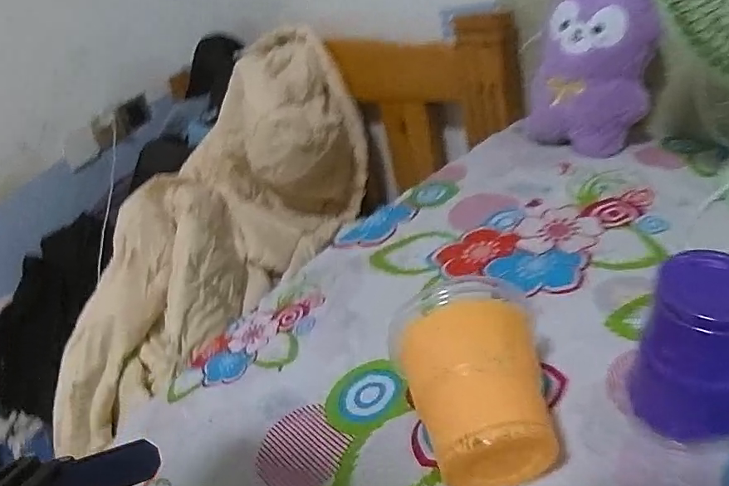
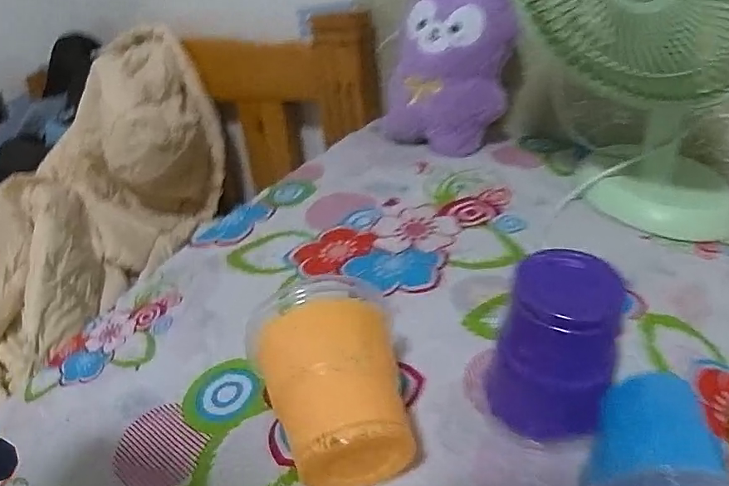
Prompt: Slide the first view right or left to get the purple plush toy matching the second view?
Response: Left.

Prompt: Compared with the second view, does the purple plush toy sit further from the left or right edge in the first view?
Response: Left.

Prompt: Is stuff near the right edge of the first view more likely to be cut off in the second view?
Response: No.

